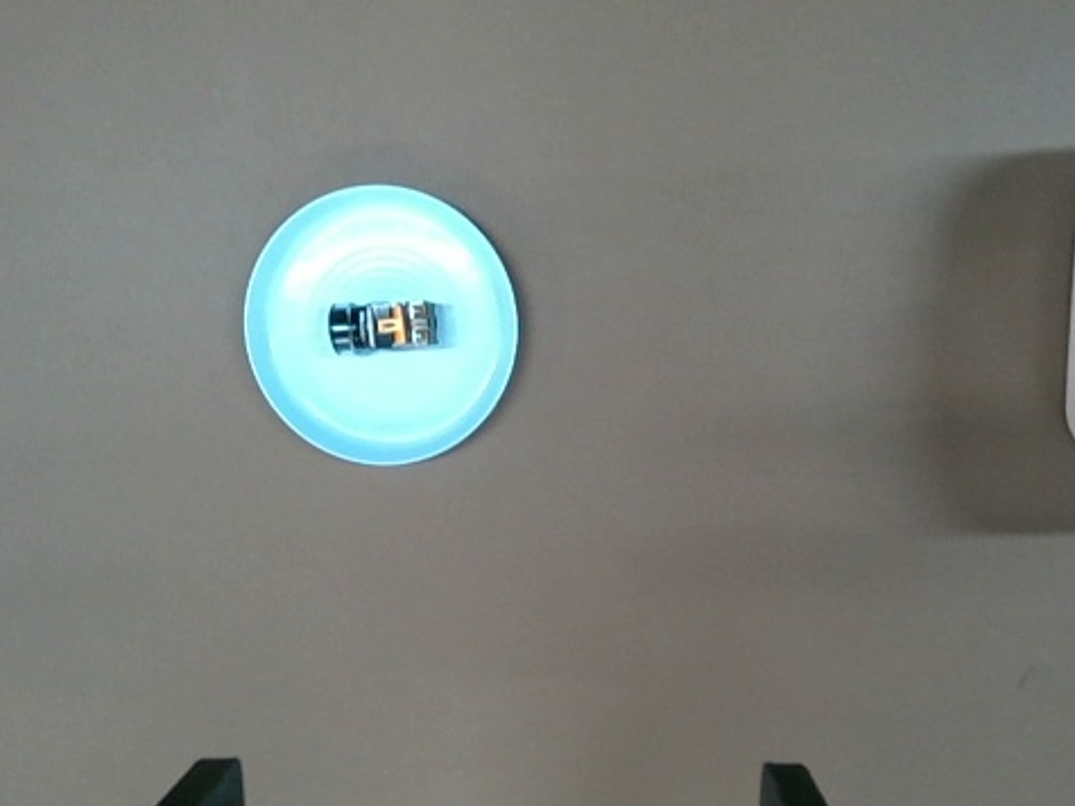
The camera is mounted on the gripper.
In reality, the light blue plate is 0.183 m wide.
As far as I can tell, the light blue plate is 0.589 m from the camera.
